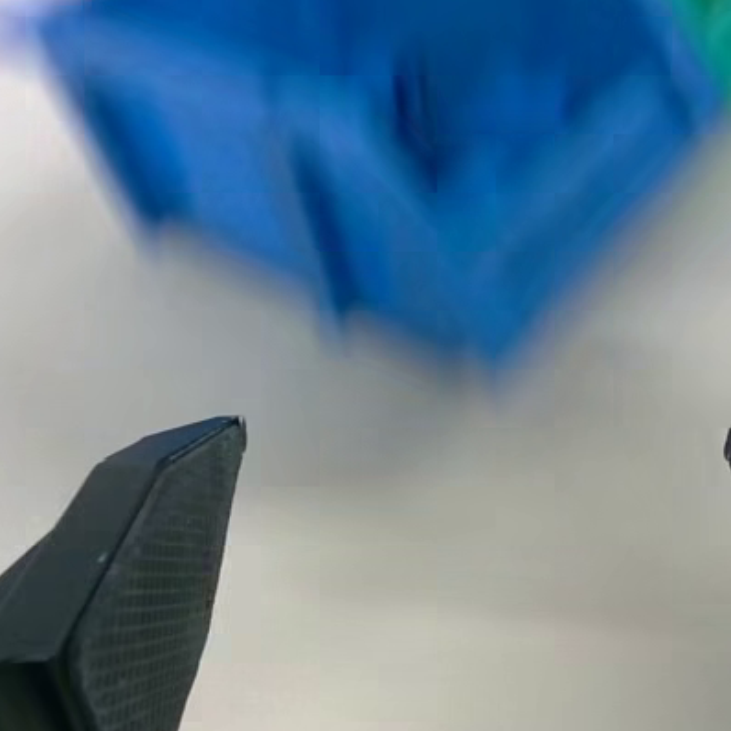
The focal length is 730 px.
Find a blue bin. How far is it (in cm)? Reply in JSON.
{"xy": [423, 90], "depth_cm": 25.5}
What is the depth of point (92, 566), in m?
0.063
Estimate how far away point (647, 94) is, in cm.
19.3
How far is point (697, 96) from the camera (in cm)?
20.2
